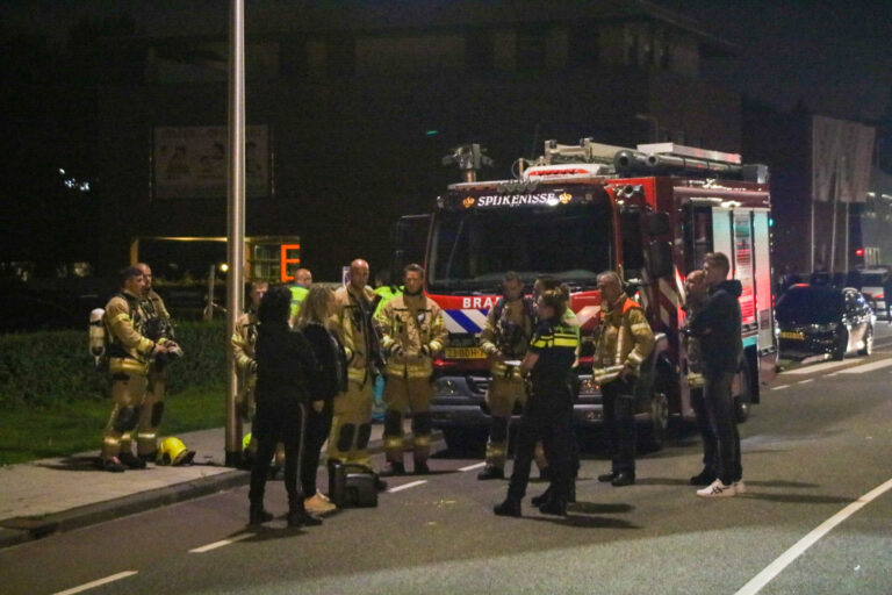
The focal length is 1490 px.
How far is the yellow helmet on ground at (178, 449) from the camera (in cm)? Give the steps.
Edge pixels: (157, 452), (195, 452)
Real size ~ 34.7 cm
Apparent size = 195 - 157 = 38 px
Depth = focal length * real size / apparent size = 1490 * 34.7 / 38 = 1360.6 cm
